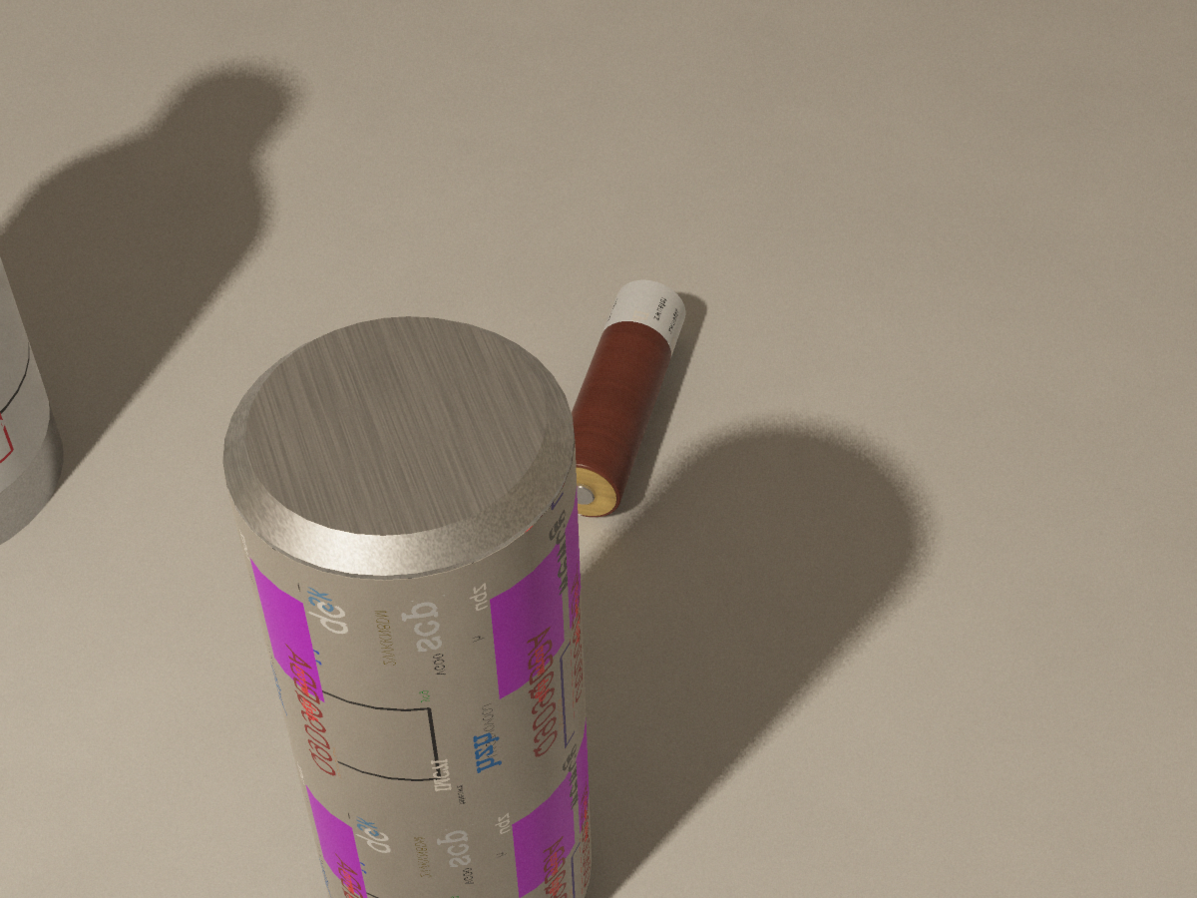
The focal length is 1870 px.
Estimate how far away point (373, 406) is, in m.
0.28
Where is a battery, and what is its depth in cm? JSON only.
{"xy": [622, 391], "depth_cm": 44.5}
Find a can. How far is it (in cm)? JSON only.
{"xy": [422, 606], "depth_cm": 27.1}
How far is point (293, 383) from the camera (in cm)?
28.5
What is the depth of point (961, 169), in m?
0.53
